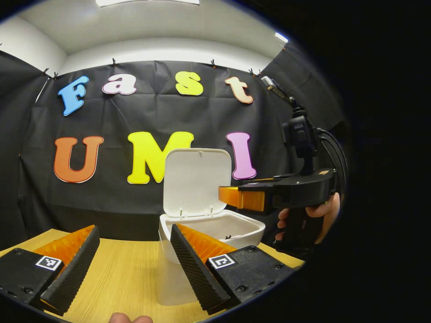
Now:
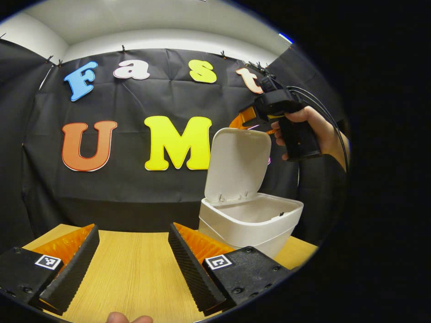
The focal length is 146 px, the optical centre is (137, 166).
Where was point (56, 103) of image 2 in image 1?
[50, 117]
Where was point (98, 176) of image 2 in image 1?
[85, 187]
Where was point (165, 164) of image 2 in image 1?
[147, 178]
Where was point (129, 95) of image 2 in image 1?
[116, 110]
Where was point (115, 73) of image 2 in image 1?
[104, 88]
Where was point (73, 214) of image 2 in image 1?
[62, 220]
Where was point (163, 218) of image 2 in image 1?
[143, 228]
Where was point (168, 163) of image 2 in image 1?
[149, 177]
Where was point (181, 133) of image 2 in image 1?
[162, 148]
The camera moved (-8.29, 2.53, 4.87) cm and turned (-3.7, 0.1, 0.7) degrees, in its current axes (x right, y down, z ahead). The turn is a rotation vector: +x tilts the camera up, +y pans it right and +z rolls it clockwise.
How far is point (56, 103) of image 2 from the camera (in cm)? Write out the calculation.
Same point in image 1: (50, 117)
Lens distortion: too large to triangulate
Estimated depth ≈ 68.3 cm
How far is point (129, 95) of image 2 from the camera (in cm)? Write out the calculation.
Same point in image 1: (116, 110)
Lens distortion: too large to triangulate
Estimated depth ≈ 67.8 cm
